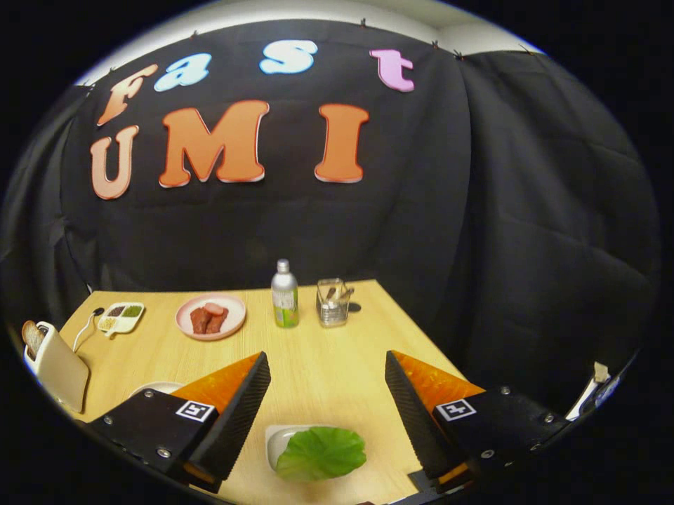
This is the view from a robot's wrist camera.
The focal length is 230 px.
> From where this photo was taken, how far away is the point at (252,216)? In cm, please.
About 66.6 centimeters
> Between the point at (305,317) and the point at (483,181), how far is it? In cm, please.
About 76.4 centimeters
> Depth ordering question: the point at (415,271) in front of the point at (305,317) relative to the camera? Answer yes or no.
No
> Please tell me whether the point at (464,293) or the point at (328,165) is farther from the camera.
The point at (464,293)
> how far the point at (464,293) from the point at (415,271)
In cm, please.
About 21.7 centimeters
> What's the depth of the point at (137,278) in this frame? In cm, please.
About 68.3 centimeters
